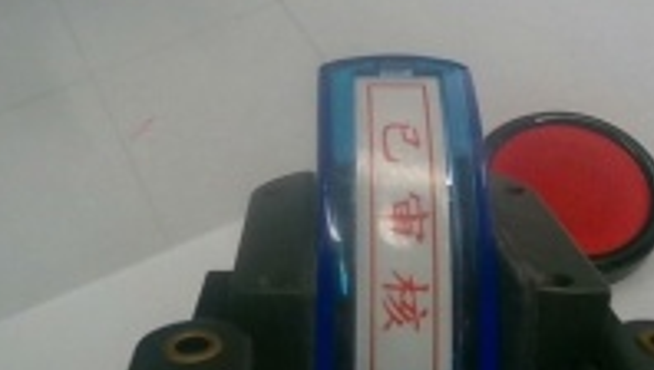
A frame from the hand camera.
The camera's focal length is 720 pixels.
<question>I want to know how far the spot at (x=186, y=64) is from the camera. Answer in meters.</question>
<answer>0.315 metres</answer>
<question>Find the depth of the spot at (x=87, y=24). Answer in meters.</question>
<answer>0.333 metres</answer>
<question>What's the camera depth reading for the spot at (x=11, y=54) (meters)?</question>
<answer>0.325 metres</answer>
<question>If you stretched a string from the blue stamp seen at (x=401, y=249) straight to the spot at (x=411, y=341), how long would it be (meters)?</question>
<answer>0.011 metres</answer>
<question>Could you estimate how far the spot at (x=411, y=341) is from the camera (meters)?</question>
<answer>0.087 metres</answer>
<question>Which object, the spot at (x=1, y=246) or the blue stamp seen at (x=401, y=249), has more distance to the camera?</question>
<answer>the spot at (x=1, y=246)</answer>
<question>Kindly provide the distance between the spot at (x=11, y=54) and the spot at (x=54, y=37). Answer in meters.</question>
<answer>0.020 metres</answer>
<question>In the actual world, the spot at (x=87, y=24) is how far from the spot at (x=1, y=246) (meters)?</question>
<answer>0.119 metres</answer>
